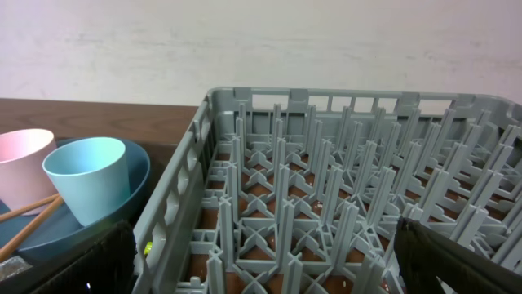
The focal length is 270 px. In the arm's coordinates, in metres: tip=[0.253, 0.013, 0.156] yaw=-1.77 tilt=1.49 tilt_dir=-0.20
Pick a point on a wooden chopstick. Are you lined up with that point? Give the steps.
Wooden chopstick: pixel (17, 239)
Going straight down, the gripper lands: below the picture
Error right in the picture ≈ -0.216 m
Error up in the picture ≈ 0.096 m
Picture right, in the arm's axes = (cos(yaw), sin(yaw)) = (cos(-1.77), sin(-1.77)) = (-0.198, -0.980)
Picture up, in the arm's axes = (-sin(yaw), cos(yaw)) = (0.980, -0.198)
Move = error right × picture right + error up × picture up = -0.216 × (-0.198, -0.980) + 0.096 × (0.980, -0.198) = (0.137, 0.193) m
Target = tip + move = (0.253, 0.013) + (0.137, 0.193) = (0.390, 0.206) m
Distance to move = √(0.137² + 0.193²) = 0.237 m
Lined up (within 0.02 m)? 0.237 ≥ 0.02, so no
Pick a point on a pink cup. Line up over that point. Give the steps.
Pink cup: pixel (28, 145)
Going straight down, the gripper lands: below the picture
Error right in the picture ≈ -0.274 m
Error up in the picture ≈ 0.202 m
Picture right, in the arm's axes = (cos(yaw), sin(yaw)) = (cos(-1.77), sin(-1.77)) = (-0.198, -0.980)
Picture up, in the arm's axes = (-sin(yaw), cos(yaw)) = (0.980, -0.198)
Move = error right × picture right + error up × picture up = -0.274 × (-0.198, -0.980) + 0.202 × (0.980, -0.198) = (0.252, 0.229) m
Target = tip + move = (0.253, 0.013) + (0.252, 0.229) = (0.505, 0.242) m
Distance to move = √(0.252² + 0.229²) = 0.341 m
Lined up before the move (within 0.02 m)? 0.341 ≥ 0.02, so no
